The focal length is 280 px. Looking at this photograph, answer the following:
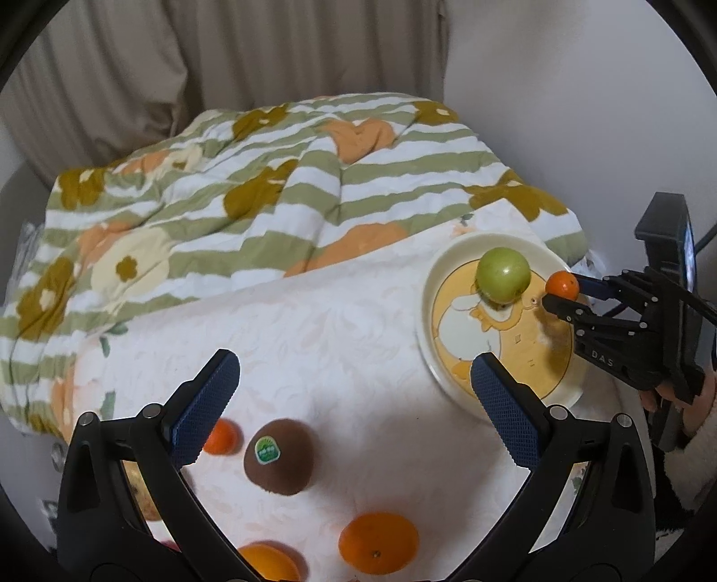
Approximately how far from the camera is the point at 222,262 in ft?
1.698

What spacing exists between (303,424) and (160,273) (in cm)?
53.9

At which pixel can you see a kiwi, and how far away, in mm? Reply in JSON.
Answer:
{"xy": [279, 457], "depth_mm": 156}

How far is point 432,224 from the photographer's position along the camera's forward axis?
1.651 feet

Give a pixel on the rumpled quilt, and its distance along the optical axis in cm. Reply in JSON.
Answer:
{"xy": [251, 197], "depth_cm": 59.0}

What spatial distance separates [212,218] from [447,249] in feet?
1.772

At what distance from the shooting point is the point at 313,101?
3.114ft

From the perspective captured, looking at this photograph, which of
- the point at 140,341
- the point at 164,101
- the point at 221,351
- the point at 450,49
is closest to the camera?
the point at 221,351

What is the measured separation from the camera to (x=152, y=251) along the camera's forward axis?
534 millimetres

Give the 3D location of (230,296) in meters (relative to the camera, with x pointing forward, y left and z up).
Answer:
(0.288, 0.143, -0.026)

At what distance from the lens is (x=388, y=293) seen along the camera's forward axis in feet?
0.894

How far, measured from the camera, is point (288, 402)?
21.6 cm

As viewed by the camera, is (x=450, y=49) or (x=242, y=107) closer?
(x=450, y=49)

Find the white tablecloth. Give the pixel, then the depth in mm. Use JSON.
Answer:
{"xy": [341, 340], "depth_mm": 247}

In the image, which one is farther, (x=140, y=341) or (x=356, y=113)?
(x=356, y=113)

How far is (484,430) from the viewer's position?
0.634 ft

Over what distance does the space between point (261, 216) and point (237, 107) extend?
35.08 inches

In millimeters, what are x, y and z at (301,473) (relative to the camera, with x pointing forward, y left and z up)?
(159, 41, -145)

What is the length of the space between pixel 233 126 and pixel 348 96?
48.2 cm

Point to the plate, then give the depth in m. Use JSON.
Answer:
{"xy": [430, 287], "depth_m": 0.250}

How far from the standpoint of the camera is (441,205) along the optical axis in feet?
1.736
